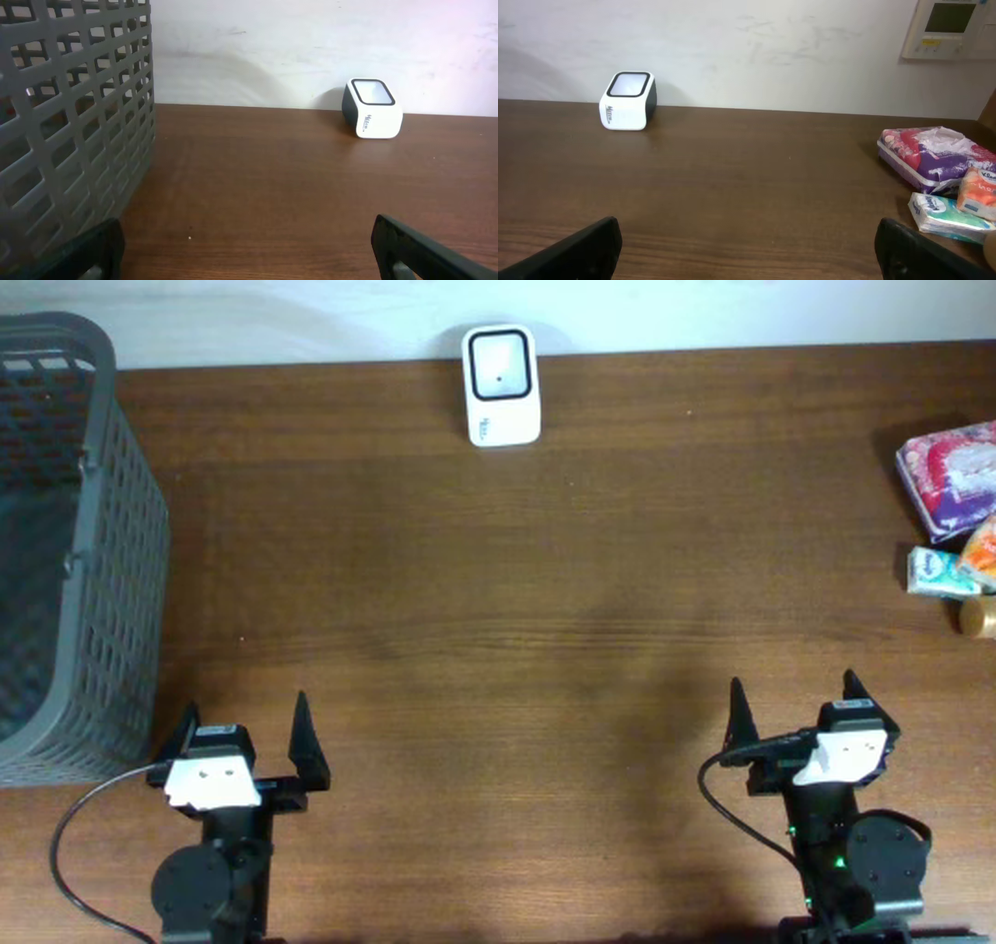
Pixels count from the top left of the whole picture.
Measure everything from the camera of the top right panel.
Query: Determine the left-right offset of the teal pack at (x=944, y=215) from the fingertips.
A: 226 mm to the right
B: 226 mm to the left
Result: A: 226 mm to the right
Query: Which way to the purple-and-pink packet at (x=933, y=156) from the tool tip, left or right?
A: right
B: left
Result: A: right
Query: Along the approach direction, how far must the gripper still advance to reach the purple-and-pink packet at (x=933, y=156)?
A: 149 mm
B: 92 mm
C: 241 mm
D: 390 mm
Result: C: 241 mm
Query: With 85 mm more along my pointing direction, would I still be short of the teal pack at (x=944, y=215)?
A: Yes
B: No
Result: A: Yes
